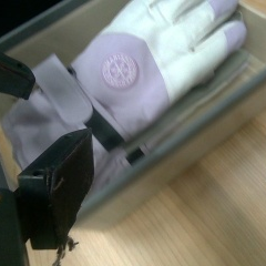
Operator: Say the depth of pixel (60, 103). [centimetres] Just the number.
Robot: 20.0
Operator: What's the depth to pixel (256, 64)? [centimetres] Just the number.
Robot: 25.1
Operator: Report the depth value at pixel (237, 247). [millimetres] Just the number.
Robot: 182
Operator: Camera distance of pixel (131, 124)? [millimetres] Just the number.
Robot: 191
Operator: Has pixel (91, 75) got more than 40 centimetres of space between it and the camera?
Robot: No.
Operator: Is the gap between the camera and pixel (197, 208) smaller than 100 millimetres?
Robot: No.
